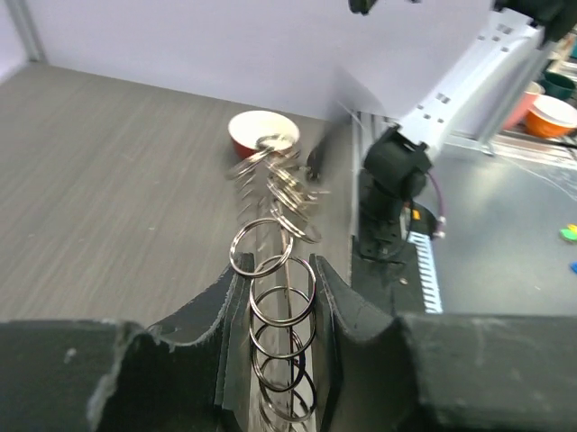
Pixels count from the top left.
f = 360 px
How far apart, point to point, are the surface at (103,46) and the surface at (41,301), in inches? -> About 23.0 in apart.
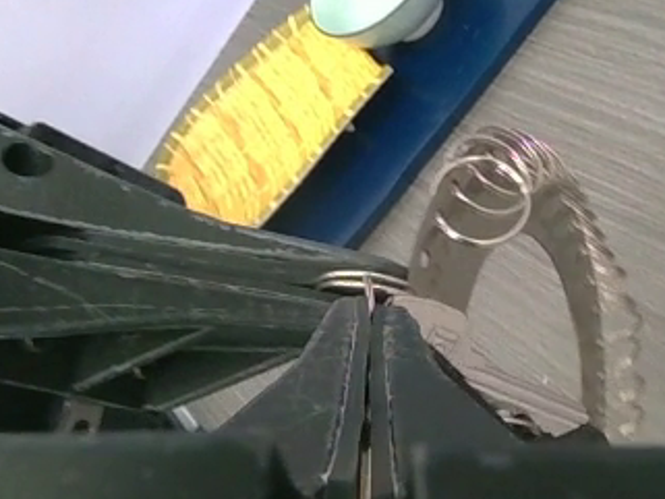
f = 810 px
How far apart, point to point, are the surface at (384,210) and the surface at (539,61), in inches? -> About 5.5 in apart.
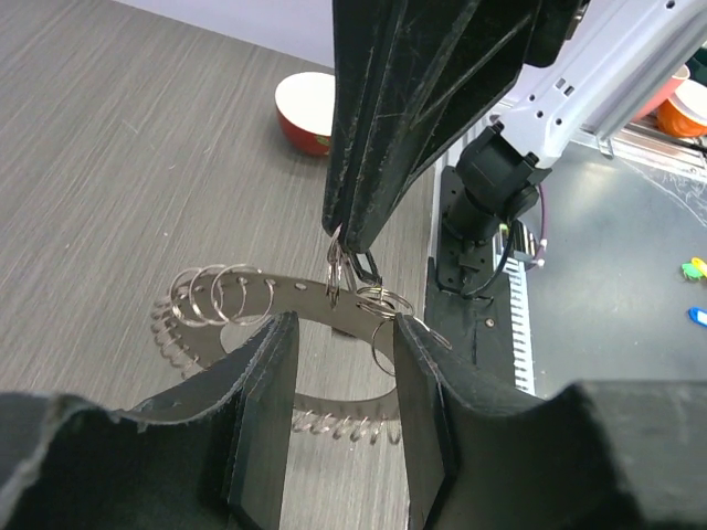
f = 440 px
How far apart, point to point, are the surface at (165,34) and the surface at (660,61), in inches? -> About 28.2 in apart.
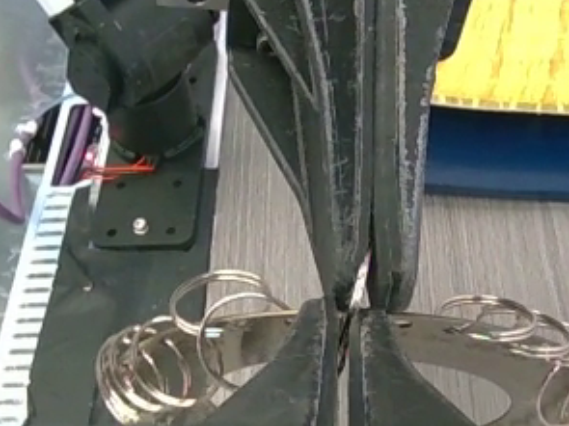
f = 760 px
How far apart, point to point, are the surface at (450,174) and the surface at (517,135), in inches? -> About 2.5 in apart.
